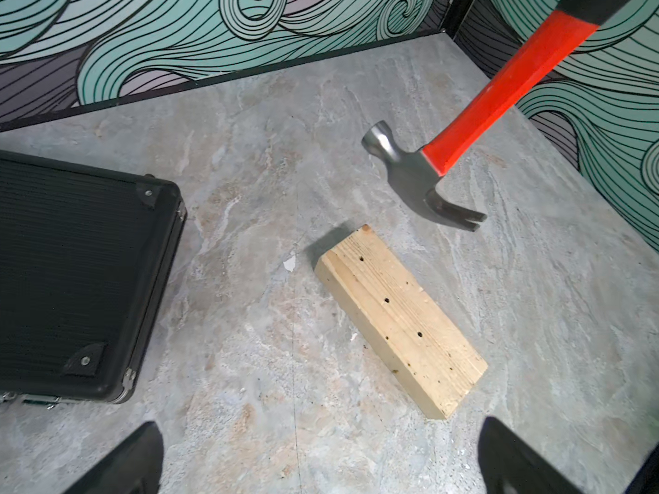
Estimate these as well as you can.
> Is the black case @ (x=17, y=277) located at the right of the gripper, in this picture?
no
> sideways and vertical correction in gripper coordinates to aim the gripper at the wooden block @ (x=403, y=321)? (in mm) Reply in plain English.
The gripper should go 91 millimetres right and 126 millimetres down.
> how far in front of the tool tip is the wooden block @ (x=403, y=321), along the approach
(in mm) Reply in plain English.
Around 208 millimetres forward.
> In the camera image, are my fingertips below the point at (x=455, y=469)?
No.
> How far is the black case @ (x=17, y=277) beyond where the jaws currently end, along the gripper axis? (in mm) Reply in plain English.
That'd be 175 millimetres.
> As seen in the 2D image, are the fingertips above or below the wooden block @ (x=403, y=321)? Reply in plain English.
The fingertips appear below the wooden block @ (x=403, y=321) in the 2D image.
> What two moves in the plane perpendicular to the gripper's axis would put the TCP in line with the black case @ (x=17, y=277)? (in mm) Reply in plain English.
In gripper coordinates, pointing the fingers straight at the black case @ (x=17, y=277) calls for a shift of 269 millimetres left and 54 millimetres down.
